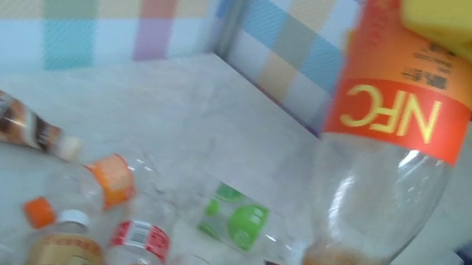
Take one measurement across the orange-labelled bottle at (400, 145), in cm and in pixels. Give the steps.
Physical span: about 5.5 cm
Endpoints: (325, 124), (456, 162)
Apparent span = sqrt((456 - 325)^2 + (162 - 124)^2) = 136 px
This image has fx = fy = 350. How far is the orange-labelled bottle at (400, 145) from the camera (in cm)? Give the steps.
Distance = focal length * physical span / apparent span = 350 * 5.5 / 136 = 14.2 cm
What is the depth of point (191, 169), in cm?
53.6
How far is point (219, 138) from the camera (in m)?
0.618
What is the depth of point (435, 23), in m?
0.120
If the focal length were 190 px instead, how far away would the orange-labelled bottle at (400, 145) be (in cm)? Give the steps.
Distance = focal length * physical span / apparent span = 190 * 5.5 / 136 = 7.7 cm
